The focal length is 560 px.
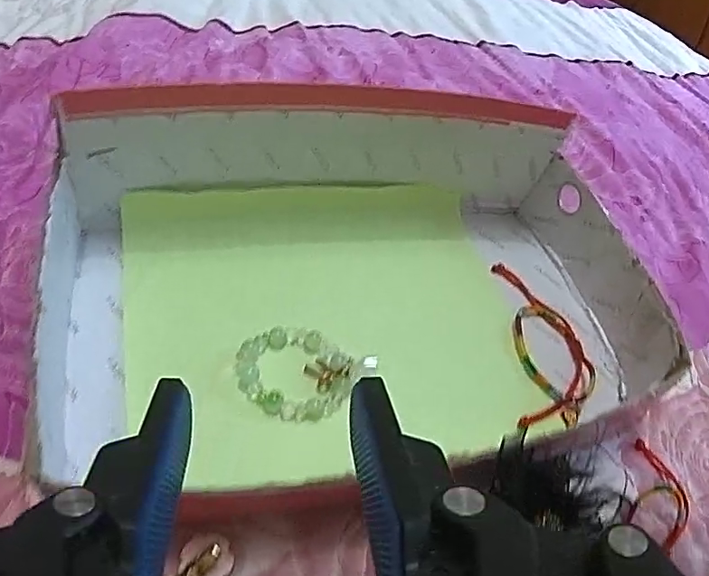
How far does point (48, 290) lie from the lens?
0.624 ft

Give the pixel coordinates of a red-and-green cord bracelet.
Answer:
[551, 344]

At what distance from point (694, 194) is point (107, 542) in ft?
1.742

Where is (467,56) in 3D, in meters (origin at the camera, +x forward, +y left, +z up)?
(0.535, -0.124, 0.236)

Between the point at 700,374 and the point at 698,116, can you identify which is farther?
the point at 698,116

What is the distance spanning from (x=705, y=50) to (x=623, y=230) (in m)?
1.757

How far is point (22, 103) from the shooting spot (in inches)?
11.92

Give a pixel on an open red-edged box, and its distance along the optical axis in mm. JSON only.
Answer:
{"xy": [310, 108], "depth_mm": 248}

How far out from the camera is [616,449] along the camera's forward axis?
24.8cm

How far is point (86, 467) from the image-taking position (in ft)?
0.611

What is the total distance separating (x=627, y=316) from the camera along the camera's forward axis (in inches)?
10.88

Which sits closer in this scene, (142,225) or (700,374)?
(142,225)

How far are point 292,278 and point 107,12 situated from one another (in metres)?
0.398

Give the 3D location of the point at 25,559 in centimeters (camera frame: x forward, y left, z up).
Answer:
(5.9, 4.3, -3.8)

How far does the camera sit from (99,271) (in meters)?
0.251

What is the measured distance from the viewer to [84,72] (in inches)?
13.75

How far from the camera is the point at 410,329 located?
0.881ft

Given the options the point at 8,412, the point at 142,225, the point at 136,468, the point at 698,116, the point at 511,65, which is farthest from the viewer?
the point at 698,116

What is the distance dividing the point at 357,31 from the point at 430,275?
33.7 centimetres

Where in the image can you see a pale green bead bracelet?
(294, 372)
